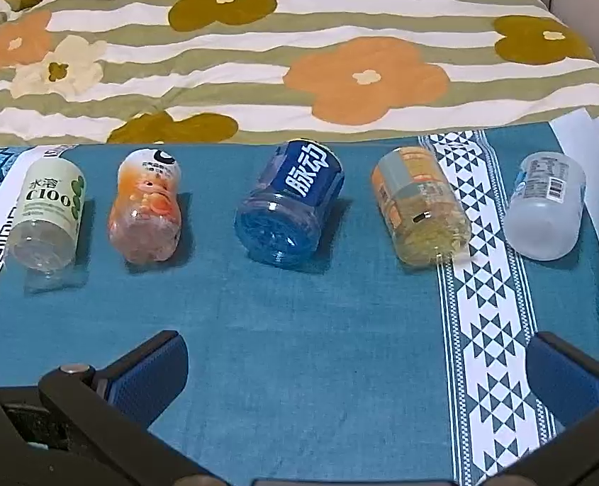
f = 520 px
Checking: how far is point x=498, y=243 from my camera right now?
41.0 cm
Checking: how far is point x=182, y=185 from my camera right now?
49.0 cm
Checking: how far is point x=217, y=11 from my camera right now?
110.5 cm
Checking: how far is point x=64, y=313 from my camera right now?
40.4 cm
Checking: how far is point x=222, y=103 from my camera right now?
89.6 cm
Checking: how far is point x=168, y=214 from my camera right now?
40.3 cm
